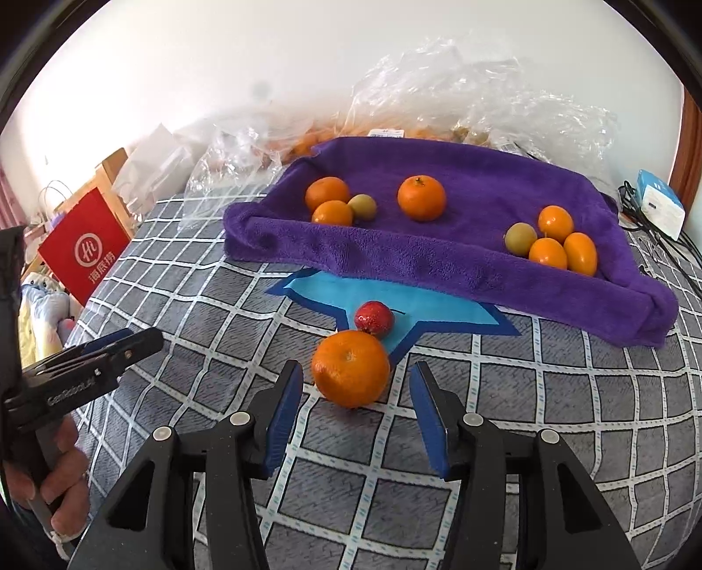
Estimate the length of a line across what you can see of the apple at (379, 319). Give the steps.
Actual size ~ 2.2 cm
Opposite edges: (357, 311), (393, 325)
Size in the image = sqrt((393 - 357)**2 + (325 - 311)**2) = 39 px
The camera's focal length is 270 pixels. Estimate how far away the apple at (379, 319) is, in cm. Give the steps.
Distance = focal length * actual size / size in the image = 270 * 2.2 / 39 = 15.2 cm
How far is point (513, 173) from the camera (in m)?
0.26
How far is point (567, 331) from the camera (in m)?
0.14
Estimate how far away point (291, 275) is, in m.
0.20
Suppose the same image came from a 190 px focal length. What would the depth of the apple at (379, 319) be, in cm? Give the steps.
Distance = focal length * actual size / size in the image = 190 * 2.2 / 39 = 10.7 cm
